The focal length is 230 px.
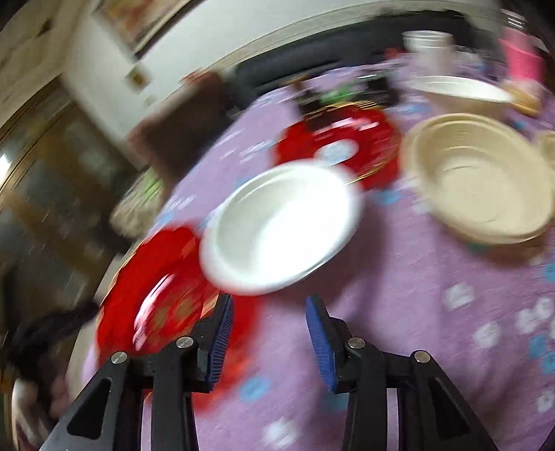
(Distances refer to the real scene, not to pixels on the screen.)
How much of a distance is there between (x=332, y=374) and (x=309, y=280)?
0.12m

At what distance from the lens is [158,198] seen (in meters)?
1.57

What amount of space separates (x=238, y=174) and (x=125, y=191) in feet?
9.98

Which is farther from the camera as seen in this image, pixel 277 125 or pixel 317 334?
pixel 277 125

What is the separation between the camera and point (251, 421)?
0.388 feet

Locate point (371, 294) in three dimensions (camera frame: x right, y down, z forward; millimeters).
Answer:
(68, 49, 148)

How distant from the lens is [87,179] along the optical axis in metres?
2.20

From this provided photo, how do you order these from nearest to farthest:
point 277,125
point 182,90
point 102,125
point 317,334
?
point 317,334 < point 277,125 < point 182,90 < point 102,125

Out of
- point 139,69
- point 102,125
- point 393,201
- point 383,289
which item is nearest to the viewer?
point 383,289

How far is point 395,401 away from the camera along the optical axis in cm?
9.2

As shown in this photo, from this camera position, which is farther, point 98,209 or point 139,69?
point 98,209

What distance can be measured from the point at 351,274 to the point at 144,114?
296.9cm

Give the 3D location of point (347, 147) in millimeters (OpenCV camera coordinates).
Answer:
(90, -100, 268)

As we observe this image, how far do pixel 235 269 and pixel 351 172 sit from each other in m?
0.16

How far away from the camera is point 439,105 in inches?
9.51

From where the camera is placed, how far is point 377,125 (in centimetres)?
24.6

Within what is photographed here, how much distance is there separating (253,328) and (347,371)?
0.12 metres

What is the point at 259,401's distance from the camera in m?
0.13

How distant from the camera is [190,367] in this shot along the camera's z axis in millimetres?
64

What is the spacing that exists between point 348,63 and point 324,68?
161 mm

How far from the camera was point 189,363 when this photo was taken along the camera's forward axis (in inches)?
2.59

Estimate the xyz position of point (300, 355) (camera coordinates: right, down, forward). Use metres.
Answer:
(0.017, 0.093, 0.143)

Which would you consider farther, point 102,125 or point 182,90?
point 102,125
